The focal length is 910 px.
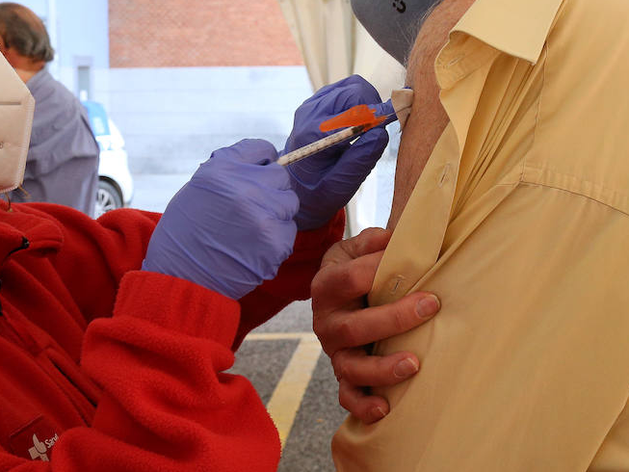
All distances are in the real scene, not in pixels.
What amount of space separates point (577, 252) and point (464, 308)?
5.2 inches

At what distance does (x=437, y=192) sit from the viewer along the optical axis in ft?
3.35

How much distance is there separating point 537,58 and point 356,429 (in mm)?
478

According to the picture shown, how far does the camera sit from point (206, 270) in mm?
1074

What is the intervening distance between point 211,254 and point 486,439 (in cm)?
37

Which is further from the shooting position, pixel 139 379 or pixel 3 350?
pixel 3 350

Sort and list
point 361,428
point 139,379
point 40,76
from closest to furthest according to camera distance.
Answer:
point 139,379
point 361,428
point 40,76

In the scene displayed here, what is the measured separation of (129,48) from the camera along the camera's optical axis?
63.4ft

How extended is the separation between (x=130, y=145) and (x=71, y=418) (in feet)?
58.4

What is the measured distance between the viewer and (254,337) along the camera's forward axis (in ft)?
19.2

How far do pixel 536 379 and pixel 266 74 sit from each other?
59.2 ft

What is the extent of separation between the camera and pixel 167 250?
1094mm

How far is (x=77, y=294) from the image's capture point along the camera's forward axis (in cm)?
156

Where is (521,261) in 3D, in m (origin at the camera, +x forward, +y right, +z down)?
(0.98, 0.22, 0.03)

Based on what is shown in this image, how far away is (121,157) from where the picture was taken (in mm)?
9525

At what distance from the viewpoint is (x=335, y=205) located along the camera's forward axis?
1.61 m

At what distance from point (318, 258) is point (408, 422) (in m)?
0.66

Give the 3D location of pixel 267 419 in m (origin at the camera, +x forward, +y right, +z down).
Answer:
(1.04, -0.06, 0.21)

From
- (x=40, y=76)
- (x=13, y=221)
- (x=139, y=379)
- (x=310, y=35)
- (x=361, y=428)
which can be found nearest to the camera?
(x=139, y=379)

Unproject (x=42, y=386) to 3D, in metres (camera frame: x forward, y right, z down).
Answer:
(1.20, -0.36, 0.20)

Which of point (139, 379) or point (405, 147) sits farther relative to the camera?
point (405, 147)

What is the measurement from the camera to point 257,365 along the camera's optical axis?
5115 millimetres

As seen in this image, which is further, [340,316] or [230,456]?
[340,316]
